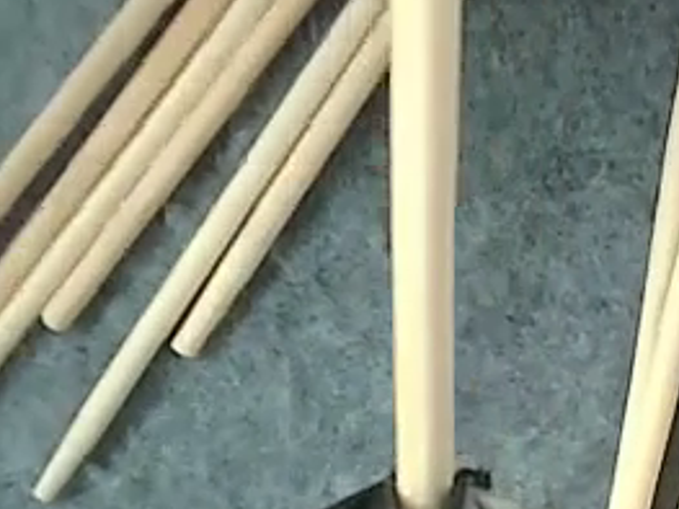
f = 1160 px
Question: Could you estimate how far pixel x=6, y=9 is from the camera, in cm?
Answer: 22.7 cm

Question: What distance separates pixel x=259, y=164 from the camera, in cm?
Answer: 20.9 cm

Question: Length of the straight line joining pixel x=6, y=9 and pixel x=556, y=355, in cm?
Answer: 12.0 cm

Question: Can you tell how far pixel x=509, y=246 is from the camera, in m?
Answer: 0.203 m

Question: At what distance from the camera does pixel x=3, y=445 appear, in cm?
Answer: 23.7 cm

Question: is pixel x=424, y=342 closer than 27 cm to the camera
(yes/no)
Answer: yes

